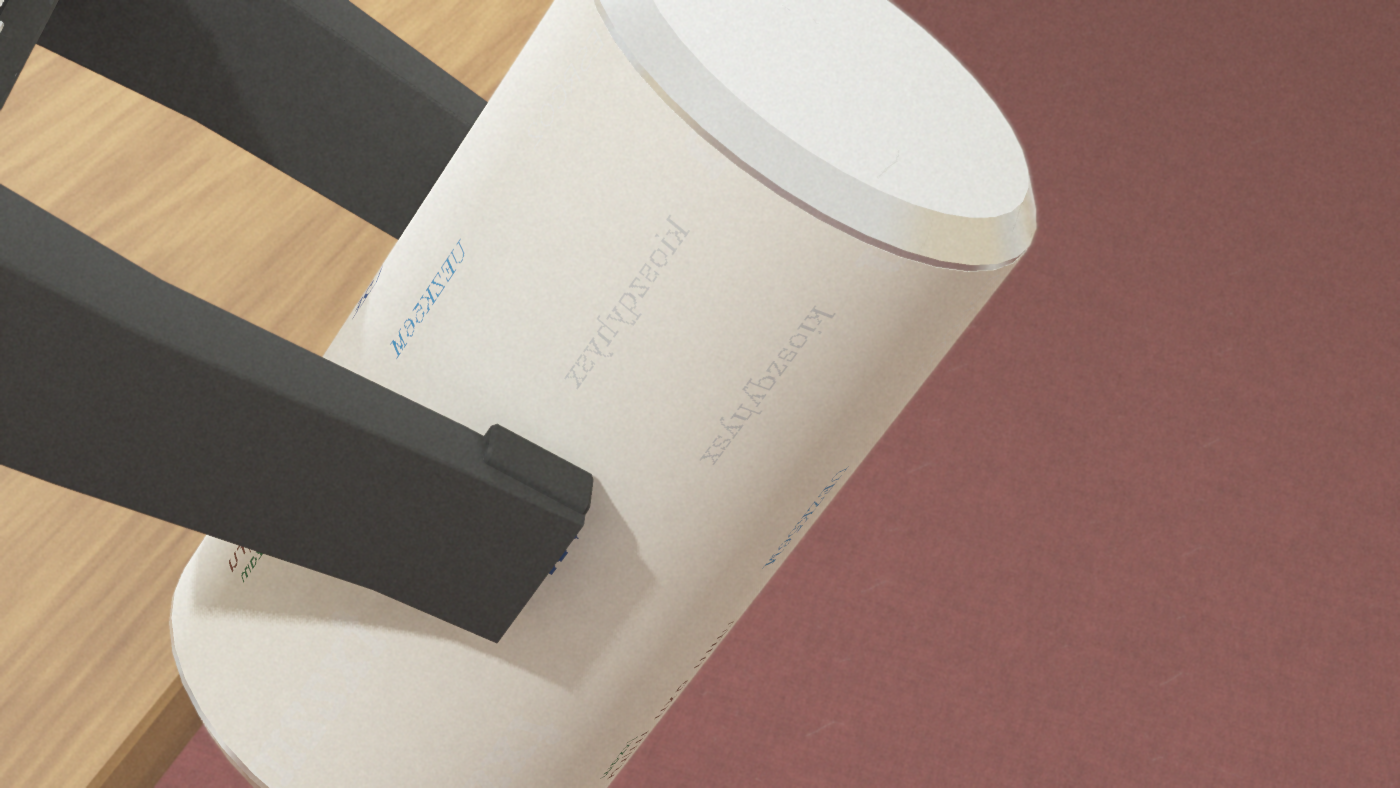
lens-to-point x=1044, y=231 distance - 10 feet
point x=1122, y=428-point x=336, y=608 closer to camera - point x=336, y=608
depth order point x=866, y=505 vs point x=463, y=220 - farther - point x=866, y=505
